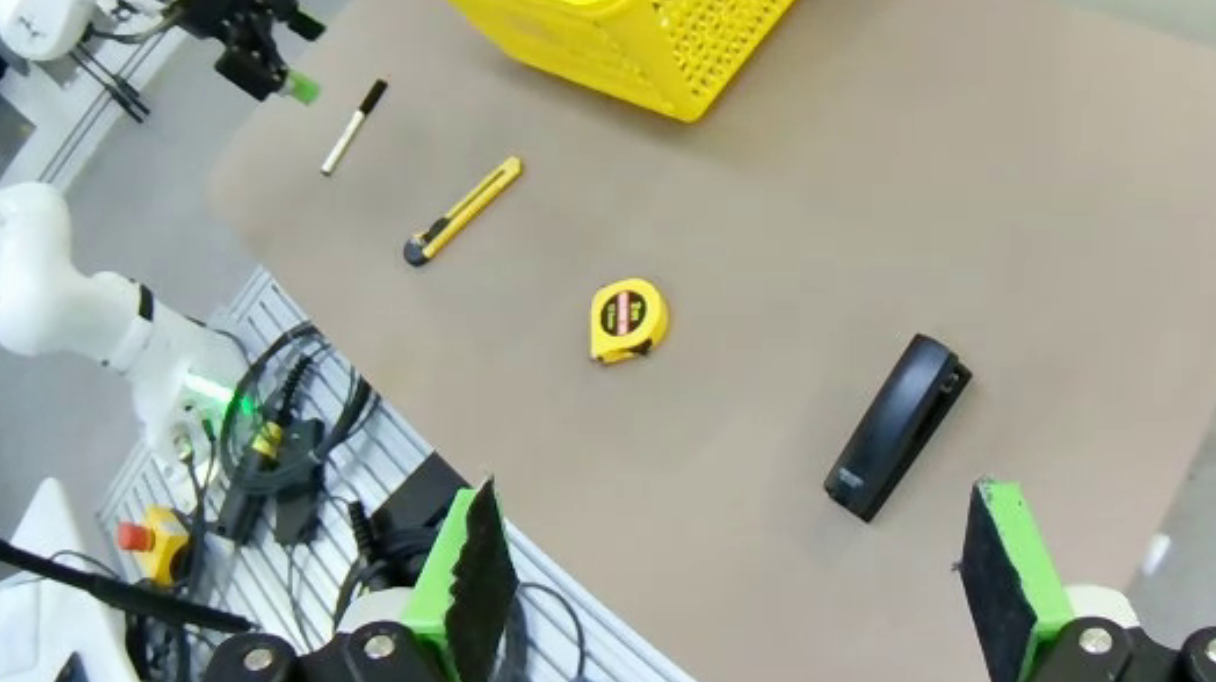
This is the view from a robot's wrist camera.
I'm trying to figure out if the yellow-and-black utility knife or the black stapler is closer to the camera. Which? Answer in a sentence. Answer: The black stapler is nearer.
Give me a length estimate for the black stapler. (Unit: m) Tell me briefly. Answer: Approximately 0.114 metres.
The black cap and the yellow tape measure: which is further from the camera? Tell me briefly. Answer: The black cap.
